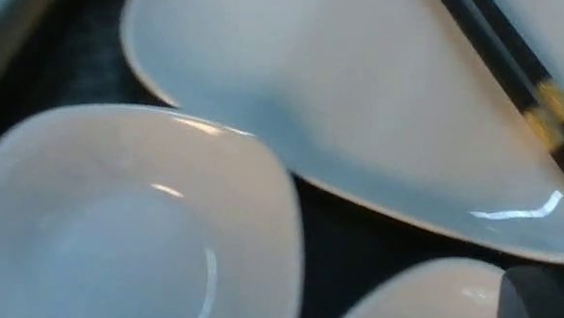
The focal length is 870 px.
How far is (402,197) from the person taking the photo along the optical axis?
1.194 feet

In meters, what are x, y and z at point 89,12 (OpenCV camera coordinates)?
(-0.082, -0.063, 0.364)

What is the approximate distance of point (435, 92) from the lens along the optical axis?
38.2 cm

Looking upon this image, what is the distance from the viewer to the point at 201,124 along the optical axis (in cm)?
33.8

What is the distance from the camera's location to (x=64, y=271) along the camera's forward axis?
0.33m

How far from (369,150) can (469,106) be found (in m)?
0.05

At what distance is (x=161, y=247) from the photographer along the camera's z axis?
0.34m

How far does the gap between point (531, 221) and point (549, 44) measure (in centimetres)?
8.5

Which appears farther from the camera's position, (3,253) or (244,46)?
(244,46)

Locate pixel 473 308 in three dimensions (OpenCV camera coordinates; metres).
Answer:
(0.074, 0.058, 0.347)

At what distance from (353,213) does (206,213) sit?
2.40 inches

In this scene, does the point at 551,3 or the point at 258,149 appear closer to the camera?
the point at 258,149

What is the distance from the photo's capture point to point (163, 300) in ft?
1.09

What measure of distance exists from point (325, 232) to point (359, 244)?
0.047 feet

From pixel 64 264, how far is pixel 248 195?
0.07m

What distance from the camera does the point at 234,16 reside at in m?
0.38

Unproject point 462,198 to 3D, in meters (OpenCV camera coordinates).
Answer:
(0.075, 0.016, 0.369)

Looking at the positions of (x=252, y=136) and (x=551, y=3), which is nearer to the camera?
(x=252, y=136)

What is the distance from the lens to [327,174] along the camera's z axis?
0.36 meters

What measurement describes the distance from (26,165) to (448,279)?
6.54 inches

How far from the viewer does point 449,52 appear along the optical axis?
0.39 meters
